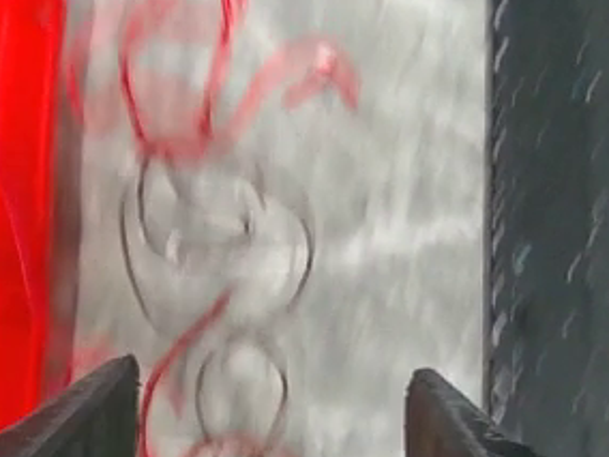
depth of the spot at pixel (x=367, y=312)
[1] 13 cm [2] 22 cm [3] 35 cm [4] 8 cm
Answer: [3]
Give the 3D distance separating the spot at pixel (x=318, y=277) and the spot at pixel (x=290, y=97).
[1] 6 cm [2] 8 cm [3] 16 cm [4] 11 cm
Answer: [2]
30 cm — is the spot at pixel (x=318, y=177) closer than that to the camera?
[1] No [2] Yes
Answer: [1]
How far is the spot at pixel (x=181, y=67) from where the picture was taken?
[1] 124 cm [2] 37 cm [3] 21 cm [4] 68 cm
Answer: [2]
What's the camera's distance to the spot at pixel (x=144, y=142)?
[1] 37 cm [2] 17 cm
Answer: [1]
